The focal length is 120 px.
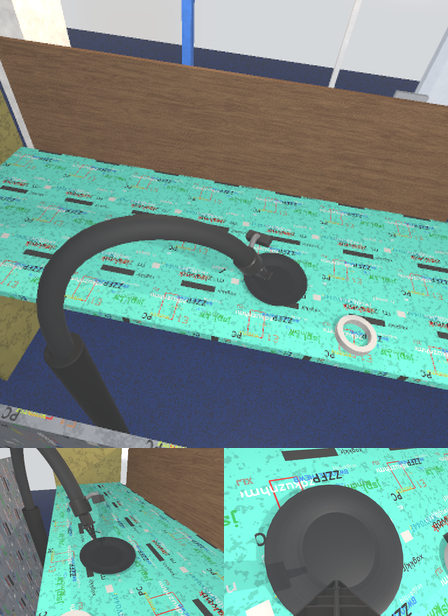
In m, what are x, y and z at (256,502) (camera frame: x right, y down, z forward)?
(-0.107, -0.040, 0.168)

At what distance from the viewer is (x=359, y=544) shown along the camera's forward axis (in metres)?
0.190

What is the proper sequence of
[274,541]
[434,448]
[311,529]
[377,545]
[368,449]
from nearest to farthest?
1. [274,541]
2. [311,529]
3. [377,545]
4. [368,449]
5. [434,448]

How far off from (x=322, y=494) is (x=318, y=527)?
52 millimetres

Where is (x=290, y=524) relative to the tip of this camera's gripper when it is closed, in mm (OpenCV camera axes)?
(-59, -61, 37)

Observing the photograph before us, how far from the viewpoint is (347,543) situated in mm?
186

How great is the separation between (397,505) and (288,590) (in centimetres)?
23.8

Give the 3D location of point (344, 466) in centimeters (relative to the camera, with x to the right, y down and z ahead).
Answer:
(1.7, -12.4, 23.7)

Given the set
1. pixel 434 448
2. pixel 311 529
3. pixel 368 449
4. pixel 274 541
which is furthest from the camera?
pixel 434 448

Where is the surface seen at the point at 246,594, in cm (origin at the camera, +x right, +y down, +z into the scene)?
(-9.7, 6.8, 13.5)

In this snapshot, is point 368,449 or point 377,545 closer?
point 377,545

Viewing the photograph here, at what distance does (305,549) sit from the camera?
6.47 inches

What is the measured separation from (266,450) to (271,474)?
0.150 ft

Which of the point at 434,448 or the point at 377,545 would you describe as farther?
the point at 434,448

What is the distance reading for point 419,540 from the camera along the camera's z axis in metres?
0.236

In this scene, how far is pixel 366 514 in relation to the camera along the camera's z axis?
0.205 m

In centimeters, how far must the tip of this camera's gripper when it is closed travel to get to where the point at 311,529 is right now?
8.3

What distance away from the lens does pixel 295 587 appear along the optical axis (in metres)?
0.140

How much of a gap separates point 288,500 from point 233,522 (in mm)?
71

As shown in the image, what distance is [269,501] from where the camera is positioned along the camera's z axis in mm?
174

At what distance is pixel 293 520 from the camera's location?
163mm

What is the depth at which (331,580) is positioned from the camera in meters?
0.162

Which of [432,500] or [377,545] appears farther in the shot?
[432,500]

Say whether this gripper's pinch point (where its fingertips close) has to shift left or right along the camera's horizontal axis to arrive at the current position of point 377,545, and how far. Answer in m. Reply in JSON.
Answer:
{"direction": "right", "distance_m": 0.066}

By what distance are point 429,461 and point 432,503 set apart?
14.0 centimetres

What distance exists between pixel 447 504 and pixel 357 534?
26.8 centimetres
